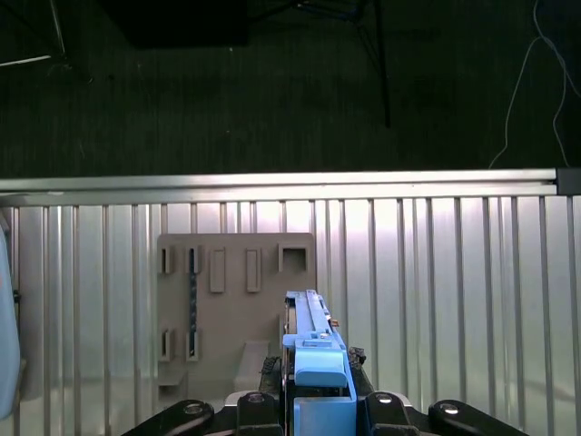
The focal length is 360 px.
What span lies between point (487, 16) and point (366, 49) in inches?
18.83

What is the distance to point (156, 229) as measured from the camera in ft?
1.57

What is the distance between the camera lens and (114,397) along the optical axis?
1.541 feet

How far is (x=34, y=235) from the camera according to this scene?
47.4cm

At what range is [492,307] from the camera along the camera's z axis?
48.6cm

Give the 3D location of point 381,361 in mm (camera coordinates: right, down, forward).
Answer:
(124, 185, 481)

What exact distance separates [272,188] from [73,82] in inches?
46.28

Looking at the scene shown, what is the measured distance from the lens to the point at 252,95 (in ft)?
4.21

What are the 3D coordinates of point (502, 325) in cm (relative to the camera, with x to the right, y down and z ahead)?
(29.1, 14.0, 48.6)

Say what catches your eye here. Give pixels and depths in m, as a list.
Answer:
- disk (312, 350): 0.132 m

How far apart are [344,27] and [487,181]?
3.433 ft

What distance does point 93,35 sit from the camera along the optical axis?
1.27 metres

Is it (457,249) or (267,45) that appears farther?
(267,45)

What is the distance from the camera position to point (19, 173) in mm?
1250

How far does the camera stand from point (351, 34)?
4.267 feet

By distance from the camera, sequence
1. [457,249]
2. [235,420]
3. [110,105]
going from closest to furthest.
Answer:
1. [235,420]
2. [457,249]
3. [110,105]

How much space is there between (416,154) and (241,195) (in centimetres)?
98.4

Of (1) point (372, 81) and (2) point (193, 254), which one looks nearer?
(2) point (193, 254)
